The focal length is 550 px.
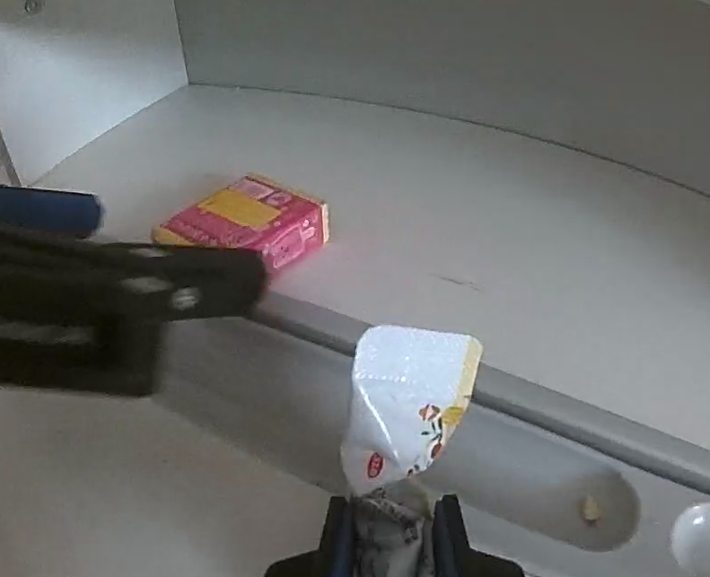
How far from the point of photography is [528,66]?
25.0 cm

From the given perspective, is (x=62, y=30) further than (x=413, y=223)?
Yes

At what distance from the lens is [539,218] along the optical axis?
218mm

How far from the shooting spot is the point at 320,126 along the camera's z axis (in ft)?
0.956

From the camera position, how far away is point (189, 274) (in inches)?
5.08

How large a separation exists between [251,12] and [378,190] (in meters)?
0.165

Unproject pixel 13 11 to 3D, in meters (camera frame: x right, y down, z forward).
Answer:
(-0.182, -0.157, 0.227)

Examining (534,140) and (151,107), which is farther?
(151,107)

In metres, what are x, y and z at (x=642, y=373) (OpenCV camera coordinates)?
(0.091, 0.024, 0.156)

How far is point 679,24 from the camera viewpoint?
19.6 centimetres

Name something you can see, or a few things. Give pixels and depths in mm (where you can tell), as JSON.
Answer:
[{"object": "crumpled white wrapper", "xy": [406, 415]}, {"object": "shelf", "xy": [571, 228], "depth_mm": 214}, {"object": "grey ledge", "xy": [571, 425], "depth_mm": 143}, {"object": "packet", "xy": [248, 228], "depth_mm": 187}]

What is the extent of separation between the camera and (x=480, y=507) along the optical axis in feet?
0.425

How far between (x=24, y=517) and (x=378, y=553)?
10.5 cm

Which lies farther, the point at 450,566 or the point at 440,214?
the point at 440,214

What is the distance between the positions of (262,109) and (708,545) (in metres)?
0.305

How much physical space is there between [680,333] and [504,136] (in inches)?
5.75

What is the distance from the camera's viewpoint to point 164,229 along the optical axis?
0.190 meters

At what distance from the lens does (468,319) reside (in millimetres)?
177
